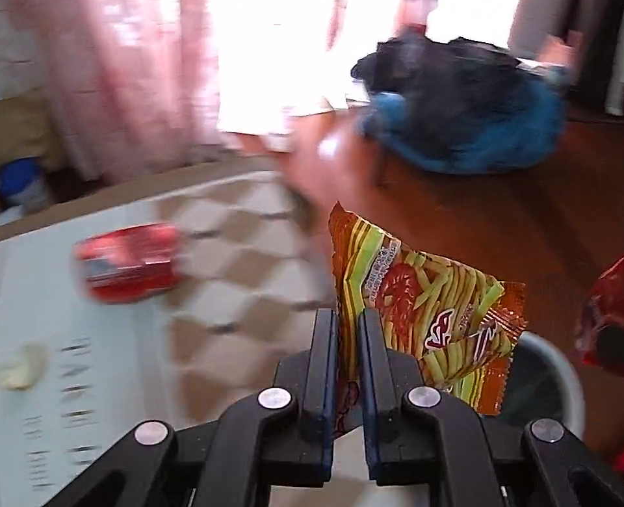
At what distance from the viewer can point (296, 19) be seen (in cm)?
90.4

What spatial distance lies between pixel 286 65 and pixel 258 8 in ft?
0.69

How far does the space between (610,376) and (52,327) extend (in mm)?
1087

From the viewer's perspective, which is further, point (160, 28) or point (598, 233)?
point (598, 233)

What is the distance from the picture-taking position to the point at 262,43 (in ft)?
3.02

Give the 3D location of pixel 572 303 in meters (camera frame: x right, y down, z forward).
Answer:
(0.654, 0.142, 0.851)

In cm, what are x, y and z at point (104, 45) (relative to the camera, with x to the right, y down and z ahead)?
(-48.3, -45.1, 72.3)

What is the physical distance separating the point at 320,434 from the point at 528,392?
25.43 inches

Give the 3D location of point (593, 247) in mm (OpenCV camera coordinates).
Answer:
(802, 3, 939)

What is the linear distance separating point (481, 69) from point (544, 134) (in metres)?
0.29

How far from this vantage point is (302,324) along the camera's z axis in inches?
15.19

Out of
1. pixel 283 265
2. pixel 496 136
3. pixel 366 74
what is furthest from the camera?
pixel 366 74

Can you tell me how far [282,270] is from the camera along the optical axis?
420 mm

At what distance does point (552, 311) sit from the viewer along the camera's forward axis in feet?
2.77

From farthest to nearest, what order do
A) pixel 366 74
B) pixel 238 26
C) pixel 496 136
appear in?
pixel 366 74, pixel 496 136, pixel 238 26

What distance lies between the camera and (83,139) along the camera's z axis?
0.93 m

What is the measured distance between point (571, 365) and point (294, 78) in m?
1.06

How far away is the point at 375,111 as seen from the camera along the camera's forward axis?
100.5 centimetres

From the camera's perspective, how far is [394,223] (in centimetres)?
100.7

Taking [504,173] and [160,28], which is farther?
[504,173]

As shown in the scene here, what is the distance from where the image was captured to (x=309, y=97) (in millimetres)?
1179

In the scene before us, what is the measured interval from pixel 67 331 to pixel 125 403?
0.11m

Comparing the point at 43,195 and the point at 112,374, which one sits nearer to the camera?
the point at 112,374
